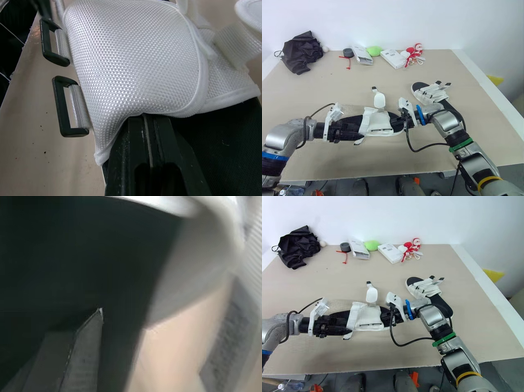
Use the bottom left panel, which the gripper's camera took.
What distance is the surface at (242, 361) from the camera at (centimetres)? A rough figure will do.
9 centimetres
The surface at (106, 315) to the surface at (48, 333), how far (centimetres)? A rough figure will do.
3 centimetres
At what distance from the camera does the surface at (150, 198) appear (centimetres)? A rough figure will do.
9 centimetres
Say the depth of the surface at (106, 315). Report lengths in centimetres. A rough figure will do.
10 centimetres
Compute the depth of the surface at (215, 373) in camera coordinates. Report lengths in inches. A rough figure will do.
4 inches
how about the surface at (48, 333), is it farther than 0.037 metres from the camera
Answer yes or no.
Yes
